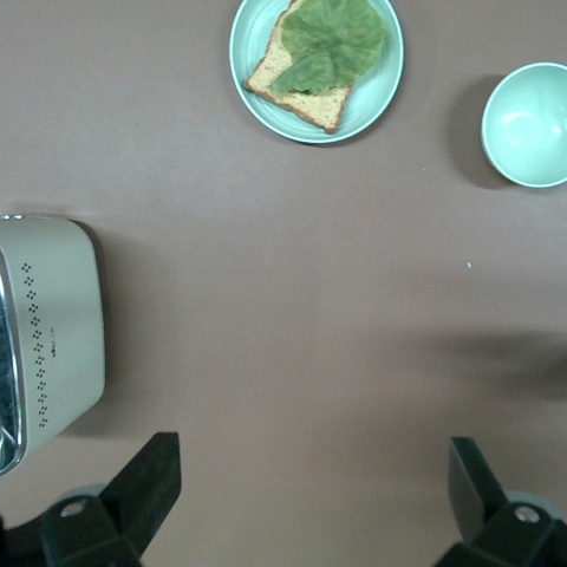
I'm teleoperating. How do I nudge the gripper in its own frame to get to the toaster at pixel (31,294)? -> The TCP reaches the toaster at pixel (31,294) after a tool-frame translation of 11.6 inches to the left, 1.3 inches up and 11.0 inches forward.
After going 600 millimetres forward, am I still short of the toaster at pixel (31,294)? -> no
